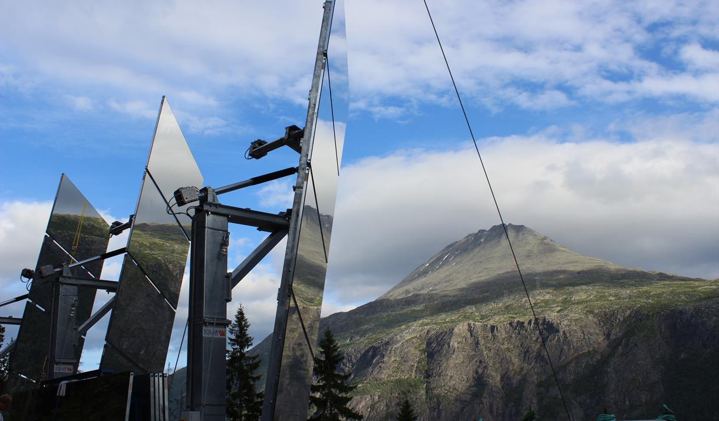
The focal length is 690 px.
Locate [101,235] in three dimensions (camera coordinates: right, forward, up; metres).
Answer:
(-8.83, 23.72, -0.85)

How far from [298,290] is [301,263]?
0.38 m

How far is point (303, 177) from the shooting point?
388 inches

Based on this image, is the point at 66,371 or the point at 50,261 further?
the point at 50,261

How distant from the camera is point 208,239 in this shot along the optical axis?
34.9 feet

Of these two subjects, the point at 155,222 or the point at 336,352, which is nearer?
the point at 155,222

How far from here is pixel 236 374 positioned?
219ft

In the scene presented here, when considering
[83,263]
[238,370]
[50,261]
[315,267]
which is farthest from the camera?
[238,370]

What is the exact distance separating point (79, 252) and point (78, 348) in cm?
447

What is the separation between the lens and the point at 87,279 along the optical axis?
19.7 metres

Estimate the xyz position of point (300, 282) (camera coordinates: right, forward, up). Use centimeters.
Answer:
(-82, 960, -100)

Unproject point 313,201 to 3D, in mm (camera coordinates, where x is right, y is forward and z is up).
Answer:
(-681, 10227, 139)

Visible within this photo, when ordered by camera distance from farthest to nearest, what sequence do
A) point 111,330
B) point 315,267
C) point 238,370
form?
point 238,370 → point 111,330 → point 315,267

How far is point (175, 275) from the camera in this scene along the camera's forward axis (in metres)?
16.1

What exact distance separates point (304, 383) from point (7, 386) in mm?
16005

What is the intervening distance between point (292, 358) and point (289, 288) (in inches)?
40.3

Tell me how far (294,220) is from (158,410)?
10.2 feet

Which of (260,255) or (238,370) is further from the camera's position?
(238,370)

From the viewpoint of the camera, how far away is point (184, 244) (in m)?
16.4

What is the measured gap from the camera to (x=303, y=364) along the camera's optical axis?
999 centimetres

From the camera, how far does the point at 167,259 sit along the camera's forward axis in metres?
16.1

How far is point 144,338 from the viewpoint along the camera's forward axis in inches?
617

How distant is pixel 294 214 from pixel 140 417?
3347mm
